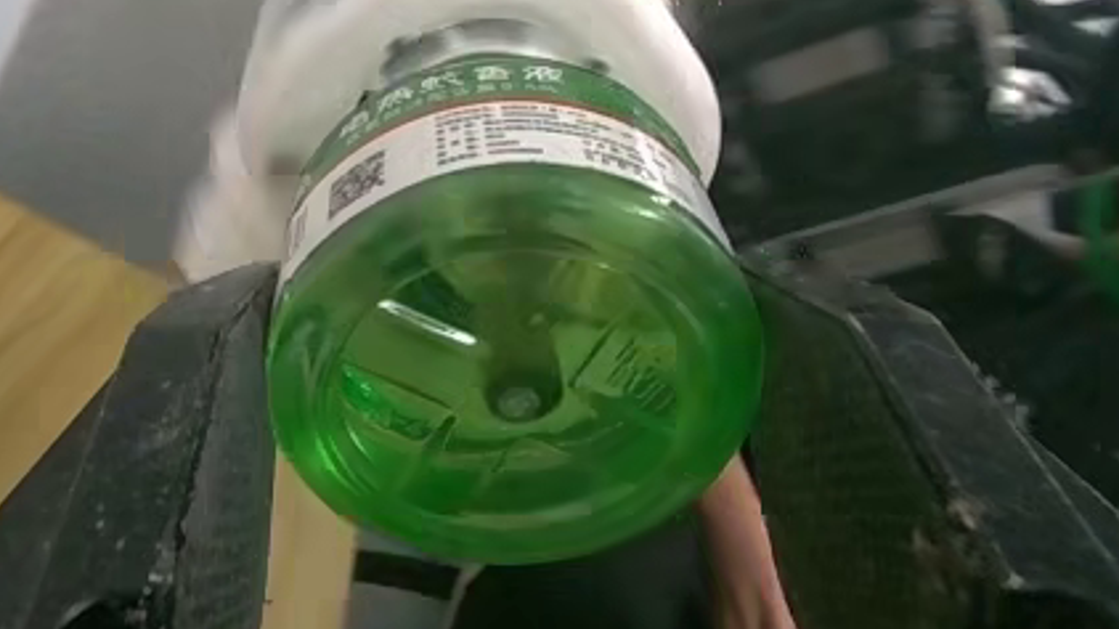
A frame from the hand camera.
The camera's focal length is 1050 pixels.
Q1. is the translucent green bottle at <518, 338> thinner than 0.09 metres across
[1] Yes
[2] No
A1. 1

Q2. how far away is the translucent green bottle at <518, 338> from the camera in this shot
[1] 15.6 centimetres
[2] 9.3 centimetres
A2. 2

